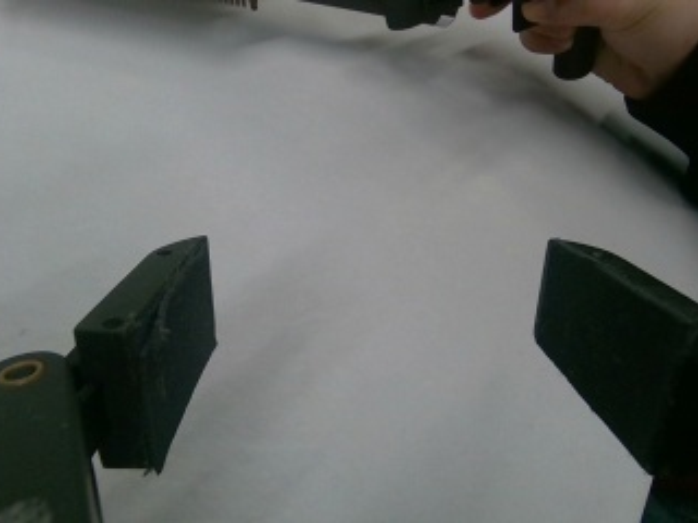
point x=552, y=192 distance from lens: 269 mm
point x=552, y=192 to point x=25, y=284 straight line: 253 mm
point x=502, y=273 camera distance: 219 mm
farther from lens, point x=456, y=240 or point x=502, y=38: point x=502, y=38
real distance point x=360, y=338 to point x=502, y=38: 283 mm
